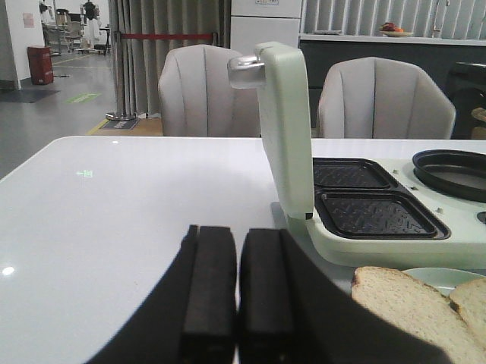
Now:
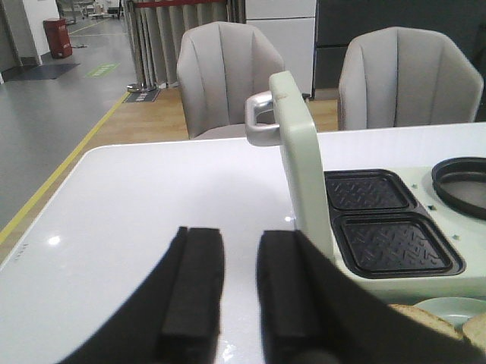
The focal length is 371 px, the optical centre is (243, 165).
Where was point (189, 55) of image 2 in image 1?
[172, 72]
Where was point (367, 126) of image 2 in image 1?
hidden
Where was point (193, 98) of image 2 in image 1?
[173, 114]
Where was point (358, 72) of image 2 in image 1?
[337, 95]
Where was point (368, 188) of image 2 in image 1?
[348, 173]
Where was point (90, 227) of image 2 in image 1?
[49, 202]
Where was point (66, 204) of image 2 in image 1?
[25, 181]
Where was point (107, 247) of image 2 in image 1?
[65, 219]
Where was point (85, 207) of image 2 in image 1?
[46, 185]
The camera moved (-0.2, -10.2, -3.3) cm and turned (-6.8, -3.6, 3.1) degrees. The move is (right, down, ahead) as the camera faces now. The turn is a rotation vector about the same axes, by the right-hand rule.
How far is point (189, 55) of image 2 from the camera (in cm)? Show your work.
Same point in image 1: (172, 72)
Lens distortion: small
Without the rotation = (172, 72) rotated by (6.8, 3.6, -3.1) degrees = (188, 28)
Shift in y = 28 - 55 = -27 px
Pixels from centre = 28 - 165 = -137 px
Depth = (focal length * move down - pixels from centre * move ahead) / shift = (371 * (-10.2) - (-137) * (-3.3)) / (-27) = (-3784.2 - 452.1) / (-27) = -4236.3 / (-27) = 156.9 cm
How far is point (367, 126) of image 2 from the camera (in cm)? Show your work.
Same point in image 1: hidden, so can't triangulate
Depth ~ 138.7 cm
